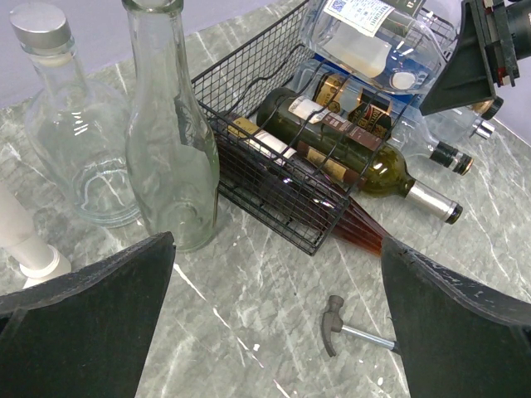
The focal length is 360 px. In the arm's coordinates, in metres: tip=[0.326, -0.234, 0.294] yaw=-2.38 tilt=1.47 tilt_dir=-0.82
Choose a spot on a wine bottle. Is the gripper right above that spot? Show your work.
Wine bottle: at (327, 134)
Where the gripper would land: (236, 358)
Gap right in the image ≈ 0.085 m
Gap up in the image ≈ 0.255 m
Image right, in the arm's axes = (cos(yaw), sin(yaw)) = (cos(-2.38), sin(-2.38)) = (-0.724, -0.690)
Image up, in the arm's axes = (-sin(yaw), cos(yaw)) = (0.690, -0.724)
Move = gap right × image right + gap up × image up = 0.085 × (-0.724, -0.690) + 0.255 × (0.690, -0.724) = (0.114, -0.243) m
Target = tip + move = (0.326, -0.234) + (0.114, -0.243) = (0.440, -0.477) m
Length of the move = √(0.114² + (-0.243)²) = 0.268 m
Lined up (within 0.02 m)? 0.268 ≥ 0.02, so no
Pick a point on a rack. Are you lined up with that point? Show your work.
Rack: at (290, 198)
Where the gripper would land: (236, 358)
Gap right in the image ≈ 0.043 m
Gap up in the image ≈ 0.167 m
Image right, in the arm's axes = (cos(yaw), sin(yaw)) = (cos(-2.38), sin(-2.38)) = (-0.724, -0.690)
Image up, in the arm's axes = (-sin(yaw), cos(yaw)) = (0.690, -0.724)
Move = gap right × image right + gap up × image up = 0.043 × (-0.724, -0.690) + 0.167 × (0.690, -0.724) = (0.084, -0.151) m
Target = tip + move = (0.326, -0.234) + (0.084, -0.151) = (0.410, -0.385) m
Length of the move = √(0.084² + (-0.151)²) = 0.173 m
Lined up (within 0.02 m)? 0.173 ≥ 0.02, so no
